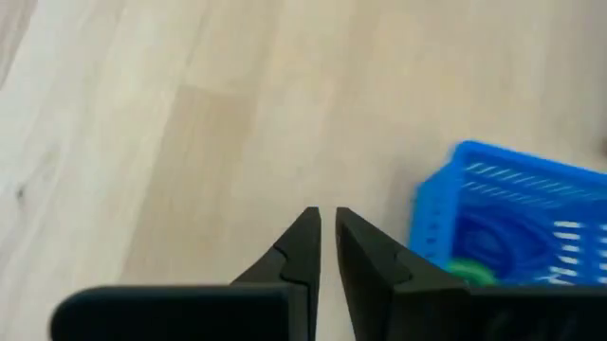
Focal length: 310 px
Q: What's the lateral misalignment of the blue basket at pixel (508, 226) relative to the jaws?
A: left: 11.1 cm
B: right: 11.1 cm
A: B
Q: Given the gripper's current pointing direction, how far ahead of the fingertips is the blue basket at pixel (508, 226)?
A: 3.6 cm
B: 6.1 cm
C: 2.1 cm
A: B
